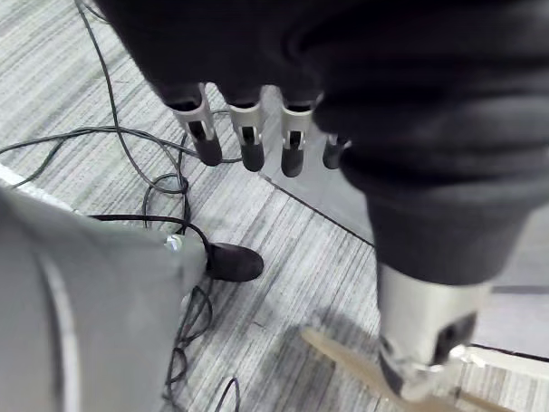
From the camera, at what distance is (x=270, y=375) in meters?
0.494

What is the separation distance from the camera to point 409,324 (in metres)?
0.079

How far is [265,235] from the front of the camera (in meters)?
0.557

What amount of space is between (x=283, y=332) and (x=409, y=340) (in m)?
0.478

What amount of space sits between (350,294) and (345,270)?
0.051m

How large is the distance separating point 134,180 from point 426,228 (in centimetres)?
55.9

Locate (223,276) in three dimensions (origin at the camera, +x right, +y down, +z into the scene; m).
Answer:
(-0.094, 0.131, 0.506)

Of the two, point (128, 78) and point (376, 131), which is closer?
point (376, 131)

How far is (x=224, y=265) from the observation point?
0.500 metres

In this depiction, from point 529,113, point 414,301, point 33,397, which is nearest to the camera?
point 529,113

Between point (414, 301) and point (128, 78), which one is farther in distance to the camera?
point (128, 78)

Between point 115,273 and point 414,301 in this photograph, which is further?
point 115,273

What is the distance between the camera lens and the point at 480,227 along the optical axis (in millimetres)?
51

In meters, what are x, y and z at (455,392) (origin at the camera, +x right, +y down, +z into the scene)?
(0.397, 0.410, 0.565)

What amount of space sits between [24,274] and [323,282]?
51.2 centimetres

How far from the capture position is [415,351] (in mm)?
86

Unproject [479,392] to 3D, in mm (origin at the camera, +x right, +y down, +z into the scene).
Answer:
(465, 423, 579)

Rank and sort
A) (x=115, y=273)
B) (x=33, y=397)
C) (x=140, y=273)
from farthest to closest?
(x=140, y=273), (x=115, y=273), (x=33, y=397)

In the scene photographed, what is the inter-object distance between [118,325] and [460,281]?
0.156 meters

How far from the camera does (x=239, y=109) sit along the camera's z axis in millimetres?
140

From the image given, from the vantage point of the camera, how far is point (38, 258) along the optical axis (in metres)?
0.112

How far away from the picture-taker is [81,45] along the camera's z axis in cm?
57.3

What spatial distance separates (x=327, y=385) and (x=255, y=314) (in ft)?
0.649
